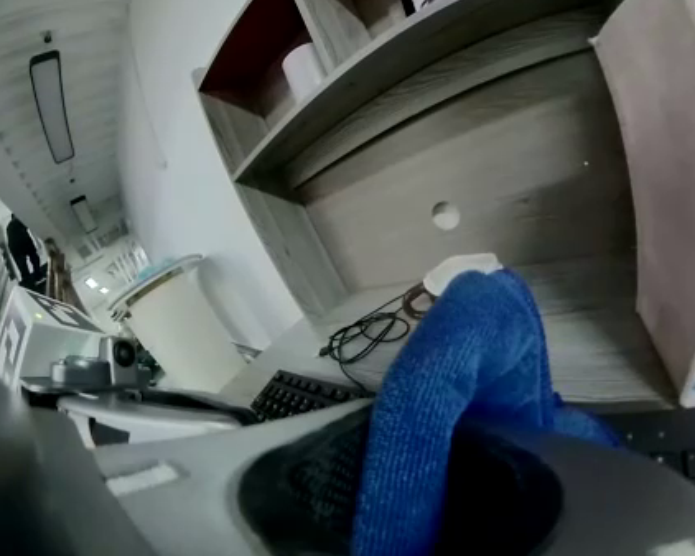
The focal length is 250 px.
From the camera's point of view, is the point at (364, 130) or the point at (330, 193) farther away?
the point at (330, 193)
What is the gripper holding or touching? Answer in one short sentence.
It appears to be holding a blue cloth.
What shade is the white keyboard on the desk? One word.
Black
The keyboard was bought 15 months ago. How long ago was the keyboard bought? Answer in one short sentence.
The keyboard was bought 15 months ago.
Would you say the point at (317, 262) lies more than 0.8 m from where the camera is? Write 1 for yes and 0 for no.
0
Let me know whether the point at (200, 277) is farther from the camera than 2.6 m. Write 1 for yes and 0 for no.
0
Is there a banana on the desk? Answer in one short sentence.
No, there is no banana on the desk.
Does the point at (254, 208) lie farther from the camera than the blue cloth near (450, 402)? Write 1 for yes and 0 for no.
1
